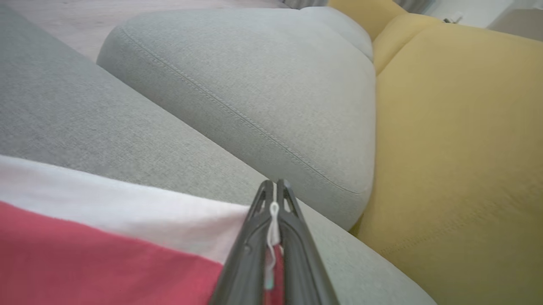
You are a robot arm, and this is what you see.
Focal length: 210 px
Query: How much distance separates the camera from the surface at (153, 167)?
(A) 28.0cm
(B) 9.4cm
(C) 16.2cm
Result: C
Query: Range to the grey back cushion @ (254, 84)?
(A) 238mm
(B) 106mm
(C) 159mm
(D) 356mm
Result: D
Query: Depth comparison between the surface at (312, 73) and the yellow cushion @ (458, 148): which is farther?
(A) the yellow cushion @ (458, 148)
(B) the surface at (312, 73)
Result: B
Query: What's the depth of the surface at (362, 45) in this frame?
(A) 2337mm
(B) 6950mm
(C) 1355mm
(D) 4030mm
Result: C
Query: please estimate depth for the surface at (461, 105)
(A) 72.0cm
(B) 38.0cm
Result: B
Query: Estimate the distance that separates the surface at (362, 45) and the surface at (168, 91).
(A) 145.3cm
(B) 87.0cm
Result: A
